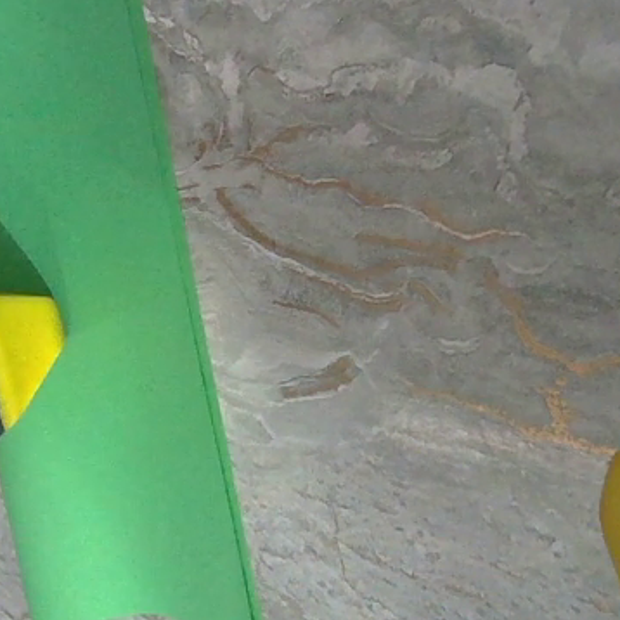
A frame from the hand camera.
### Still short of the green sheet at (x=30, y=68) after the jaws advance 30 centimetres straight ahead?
no

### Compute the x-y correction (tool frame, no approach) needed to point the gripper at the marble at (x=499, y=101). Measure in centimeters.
3.6 centimetres to the right and 4.3 centimetres up, roughly.

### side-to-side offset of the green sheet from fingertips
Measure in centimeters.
7.5 centimetres to the left, approximately.

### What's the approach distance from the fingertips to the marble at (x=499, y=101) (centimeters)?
Still 4.5 centimetres.

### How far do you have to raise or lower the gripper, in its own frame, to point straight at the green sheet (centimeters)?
3.1 centimetres up in the tool frame.

